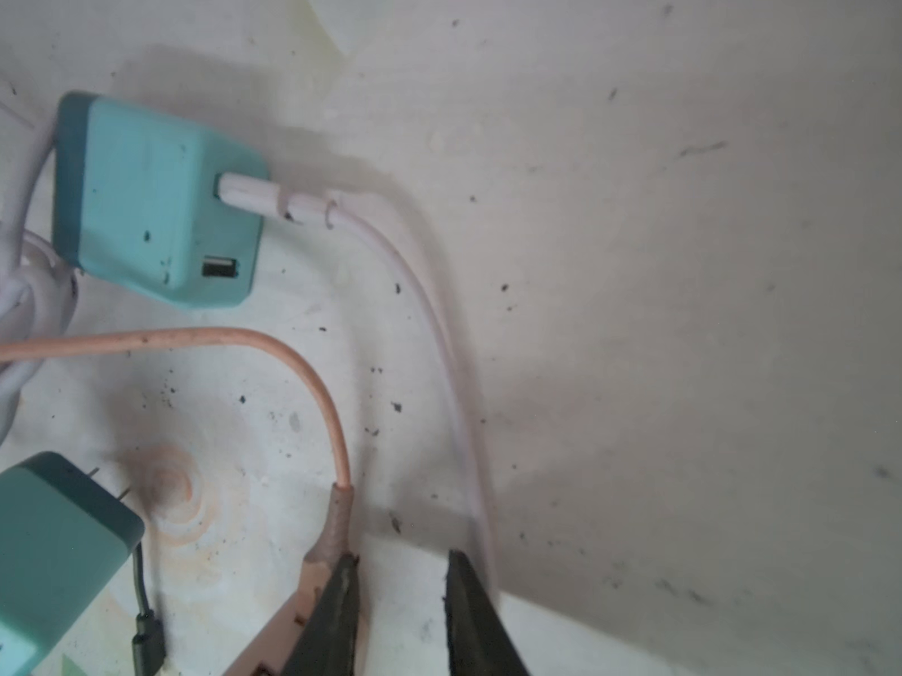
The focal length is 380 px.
In the camera view, is neither 'the gripper is right of the black plug' nor 'the black plug is left of the gripper' false?
Yes.

Suppose the right side of the image were blacked out. Would the teal cube charger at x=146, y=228 be hidden?
No.

If someone looks at this photo as it is, which side, left or right, should they search for the black plug?
Left.

If I push the teal cube charger from its left side, will it move away from the centre or toward the centre of the photo?
Toward the centre.

Considering only the teal cube charger and the black plug, is the black plug in the background or the foreground?
The background.

